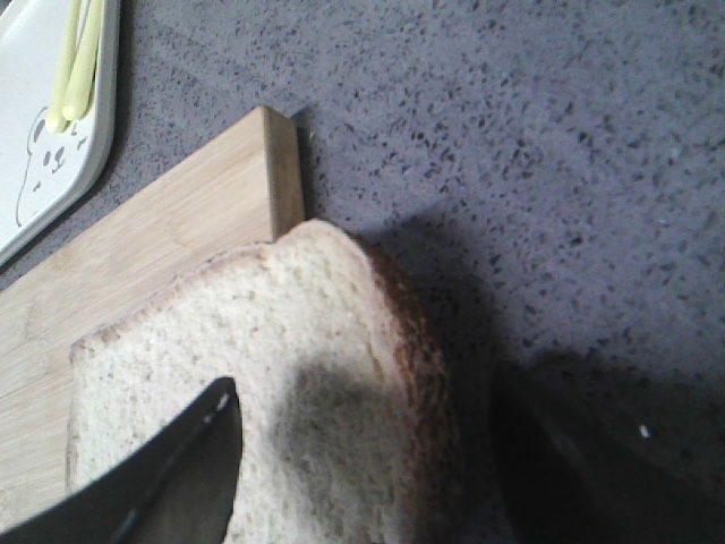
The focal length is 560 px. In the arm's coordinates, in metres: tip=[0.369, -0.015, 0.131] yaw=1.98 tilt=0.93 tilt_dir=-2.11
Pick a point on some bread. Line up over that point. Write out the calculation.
Bread: pixel (318, 341)
Going straight down, the gripper lands at: (374, 412)
Gap right in the image ≈ -0.015 m
Gap up in the image ≈ 0.016 m
Image right, in the arm's axes = (cos(yaw), sin(yaw)) = (cos(1.98), sin(1.98)) = (-0.398, 0.917)
Image up, in the arm's axes = (-sin(yaw), cos(yaw)) = (-0.917, -0.398)
Move = gap right · image right + gap up · image up = -0.015 · (-0.398, 0.917) + 0.016 · (-0.917, -0.398) = (-0.009, -0.020) m
Target = tip + move = (0.369, -0.015) + (-0.009, -0.020) = (0.360, -0.035) m
Length of the move = √((-0.009)² + (-0.020)²) = 0.022 m
Lined up already (within 0.02 m)? 0.022 ≥ 0.02, so no
